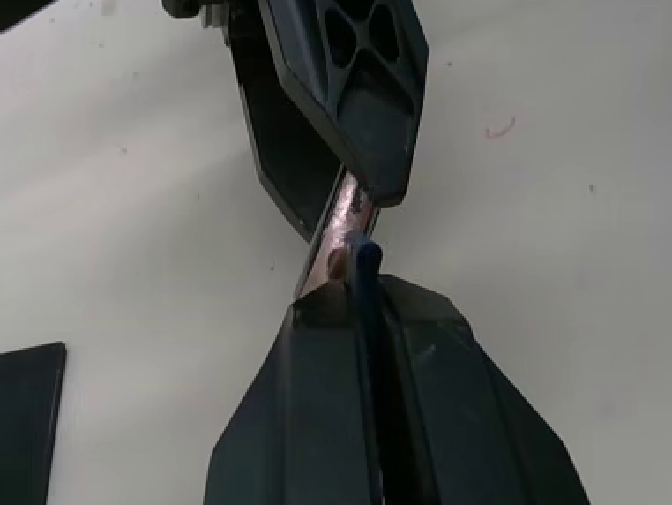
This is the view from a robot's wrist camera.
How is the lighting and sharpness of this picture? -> The light is dim and the picture looks a little soft.
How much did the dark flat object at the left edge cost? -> Can't tell from the photo
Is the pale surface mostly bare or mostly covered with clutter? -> Mostly bare
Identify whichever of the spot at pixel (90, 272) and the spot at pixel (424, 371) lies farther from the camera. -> spot at pixel (90, 272)
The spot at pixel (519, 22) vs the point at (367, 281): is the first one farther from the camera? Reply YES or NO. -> YES
